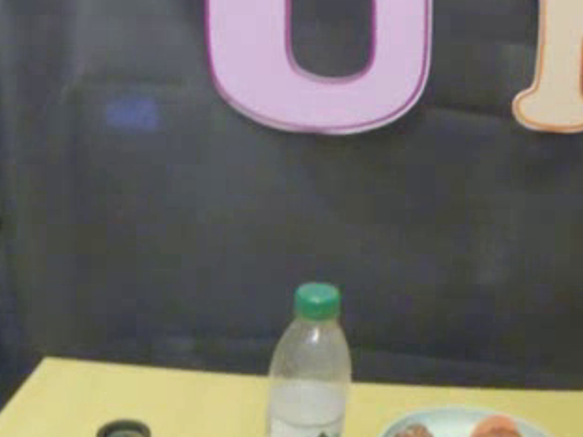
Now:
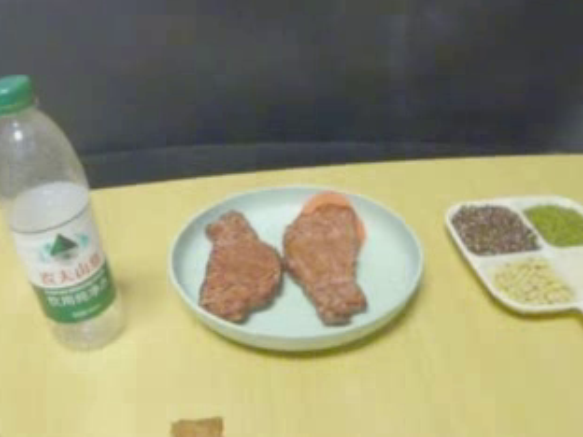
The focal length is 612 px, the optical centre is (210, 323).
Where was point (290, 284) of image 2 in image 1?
out of view
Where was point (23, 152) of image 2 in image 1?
[315, 353]
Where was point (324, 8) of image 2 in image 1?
[505, 238]
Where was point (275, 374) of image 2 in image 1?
out of view
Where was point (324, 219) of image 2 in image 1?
out of view
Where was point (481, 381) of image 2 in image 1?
out of view
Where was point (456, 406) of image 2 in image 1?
out of view
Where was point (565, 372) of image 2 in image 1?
out of view
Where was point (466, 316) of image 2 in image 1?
out of view
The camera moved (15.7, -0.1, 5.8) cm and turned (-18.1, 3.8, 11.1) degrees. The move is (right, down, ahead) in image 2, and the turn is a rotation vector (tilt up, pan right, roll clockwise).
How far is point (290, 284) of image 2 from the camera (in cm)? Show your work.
In image 1: out of view, so can't triangulate
Depth by eye ≈ 51.1 cm
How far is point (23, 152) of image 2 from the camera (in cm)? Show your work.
In image 1: (315, 353)
Lens distortion: too large to triangulate
Depth by eye ≈ 36.7 cm
